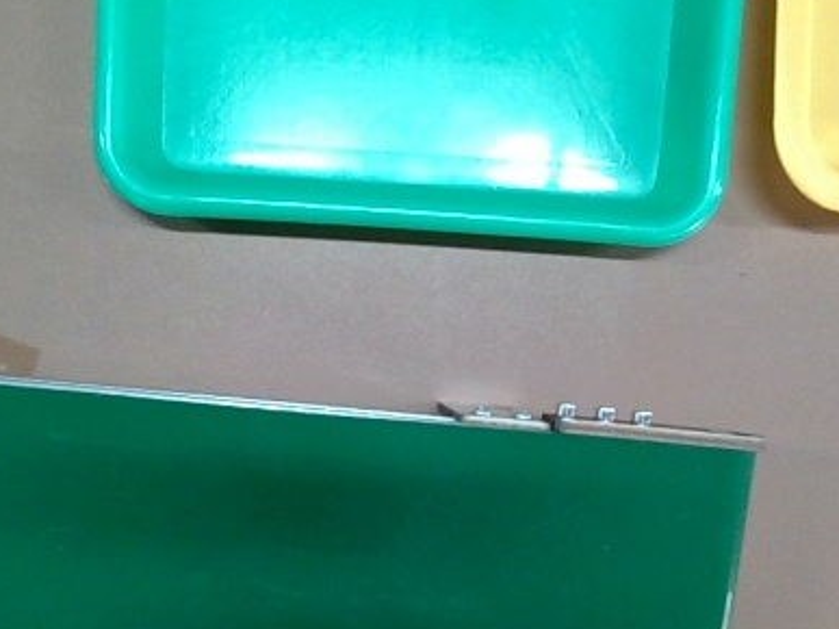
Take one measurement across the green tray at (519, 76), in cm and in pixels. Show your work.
Real size ≈ 25.1 cm
Edge pixels: (98, 80), (733, 80)
Size in pixels = 733 - 98 = 635 px
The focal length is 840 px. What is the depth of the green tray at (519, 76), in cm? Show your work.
Distance from the camera = focal length · real size / size in pixels = 840 · 25.1 / 635 = 33.2 cm
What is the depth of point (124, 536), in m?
0.302
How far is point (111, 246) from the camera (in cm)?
35.7
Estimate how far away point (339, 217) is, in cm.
33.6
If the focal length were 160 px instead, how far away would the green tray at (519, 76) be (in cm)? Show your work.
Distance from the camera = focal length · real size / size in pixels = 160 · 25.1 / 635 = 6.3 cm
